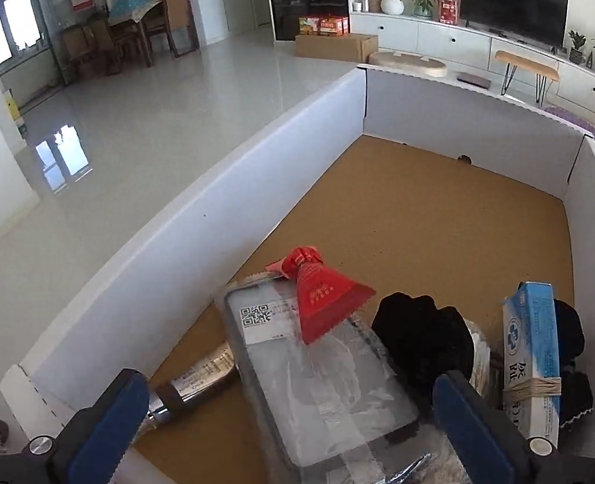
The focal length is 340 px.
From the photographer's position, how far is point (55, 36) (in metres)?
3.12

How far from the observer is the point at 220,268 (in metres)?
0.27

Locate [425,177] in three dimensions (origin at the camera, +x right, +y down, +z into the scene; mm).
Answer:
(147, -76, 371)

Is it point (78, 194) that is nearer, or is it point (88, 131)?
point (78, 194)

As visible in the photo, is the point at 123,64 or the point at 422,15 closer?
the point at 422,15

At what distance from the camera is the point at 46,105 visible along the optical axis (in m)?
3.24

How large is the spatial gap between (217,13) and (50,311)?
3978 millimetres

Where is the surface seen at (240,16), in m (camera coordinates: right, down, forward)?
(-0.691, -2.912, 3.651)

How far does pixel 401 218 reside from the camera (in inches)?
12.78

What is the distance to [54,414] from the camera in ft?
0.38

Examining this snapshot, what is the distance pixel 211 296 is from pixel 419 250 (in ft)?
0.61

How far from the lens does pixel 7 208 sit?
1323mm

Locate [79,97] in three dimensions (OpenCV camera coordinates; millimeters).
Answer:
(-2416, -1696, 3040)

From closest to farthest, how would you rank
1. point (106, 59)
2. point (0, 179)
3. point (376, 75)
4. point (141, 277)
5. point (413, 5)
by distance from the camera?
1. point (141, 277)
2. point (376, 75)
3. point (0, 179)
4. point (413, 5)
5. point (106, 59)

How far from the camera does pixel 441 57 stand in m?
2.30

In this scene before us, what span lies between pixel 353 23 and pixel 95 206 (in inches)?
97.82

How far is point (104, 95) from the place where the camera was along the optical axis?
9.397 feet

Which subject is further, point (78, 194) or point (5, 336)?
point (78, 194)

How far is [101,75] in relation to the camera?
3600 mm

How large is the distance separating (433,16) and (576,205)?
8.969ft

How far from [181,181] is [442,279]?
1.46m

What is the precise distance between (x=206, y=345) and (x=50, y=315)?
3.922 feet

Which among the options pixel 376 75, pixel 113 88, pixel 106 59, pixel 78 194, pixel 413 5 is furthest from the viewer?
pixel 106 59
